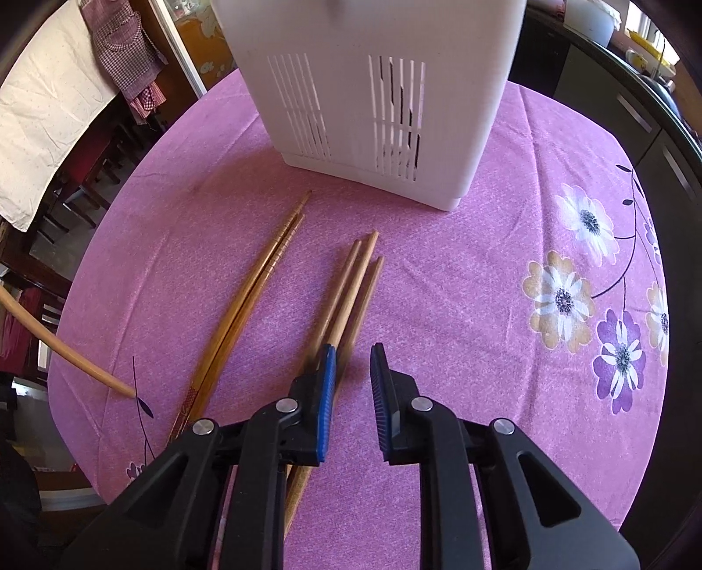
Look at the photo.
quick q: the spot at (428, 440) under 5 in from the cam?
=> Yes
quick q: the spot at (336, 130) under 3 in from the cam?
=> No
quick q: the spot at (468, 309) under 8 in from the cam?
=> Yes
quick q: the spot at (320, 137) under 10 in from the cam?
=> Yes
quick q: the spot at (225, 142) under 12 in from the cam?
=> Yes
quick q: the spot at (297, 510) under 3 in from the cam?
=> No
